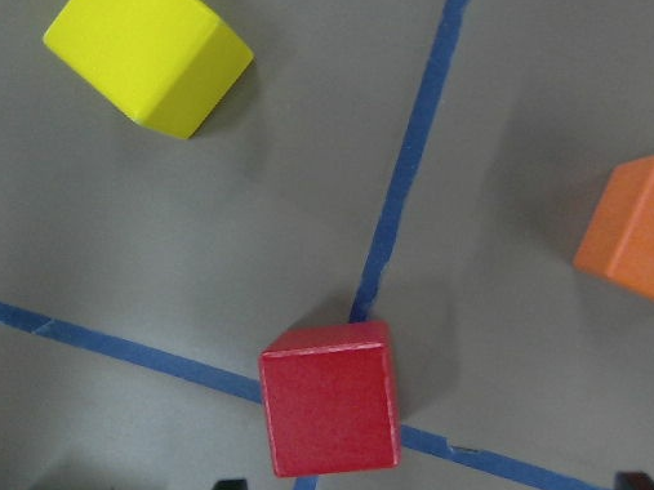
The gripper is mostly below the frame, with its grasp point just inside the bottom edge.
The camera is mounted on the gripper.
gripper advance needed to reach the red block: 7 centimeters
tool-frame planar TCP move to the red block: left: 3 centimeters, then up: 1 centimeter
